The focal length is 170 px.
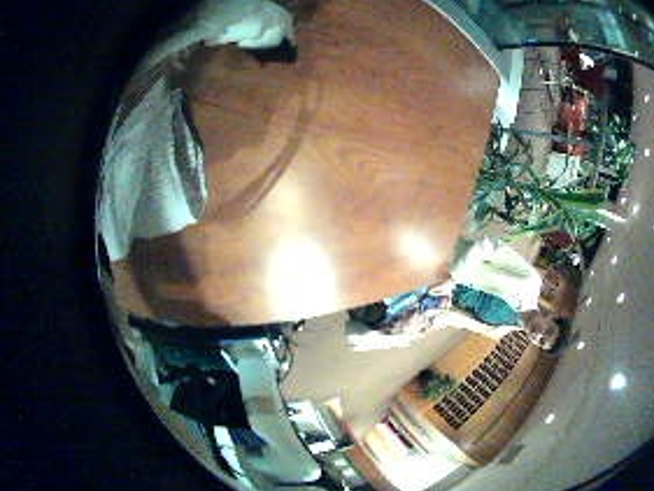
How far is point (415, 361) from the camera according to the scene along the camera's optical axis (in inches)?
108.01

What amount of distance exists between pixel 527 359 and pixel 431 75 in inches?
244.19

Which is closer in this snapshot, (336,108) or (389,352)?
(336,108)

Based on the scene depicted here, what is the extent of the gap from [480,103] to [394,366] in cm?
332.6

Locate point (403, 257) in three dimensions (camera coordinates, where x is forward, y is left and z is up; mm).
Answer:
(338, -154, -27)

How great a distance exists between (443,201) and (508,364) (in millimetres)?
5701

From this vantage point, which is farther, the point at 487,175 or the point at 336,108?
the point at 487,175

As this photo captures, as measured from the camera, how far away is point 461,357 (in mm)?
3139

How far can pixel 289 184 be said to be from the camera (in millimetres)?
230

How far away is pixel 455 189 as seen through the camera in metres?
0.287

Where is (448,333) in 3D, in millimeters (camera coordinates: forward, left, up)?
(2713, -2159, -1878)

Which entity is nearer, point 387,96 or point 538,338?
point 387,96

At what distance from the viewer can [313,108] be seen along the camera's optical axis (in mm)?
187

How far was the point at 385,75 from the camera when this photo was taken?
0.170 m

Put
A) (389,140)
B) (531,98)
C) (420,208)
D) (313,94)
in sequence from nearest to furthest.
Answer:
(313,94) < (389,140) < (420,208) < (531,98)

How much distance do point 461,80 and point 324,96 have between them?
269mm

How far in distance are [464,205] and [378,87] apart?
12.87 inches

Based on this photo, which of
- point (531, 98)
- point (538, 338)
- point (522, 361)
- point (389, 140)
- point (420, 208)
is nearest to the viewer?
point (389, 140)

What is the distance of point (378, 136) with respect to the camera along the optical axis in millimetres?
215

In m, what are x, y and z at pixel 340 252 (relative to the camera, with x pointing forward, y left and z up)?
(0.297, -0.022, -0.012)

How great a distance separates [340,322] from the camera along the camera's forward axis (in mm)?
1548

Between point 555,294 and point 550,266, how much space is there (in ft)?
3.472

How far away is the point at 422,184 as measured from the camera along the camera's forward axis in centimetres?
26.7
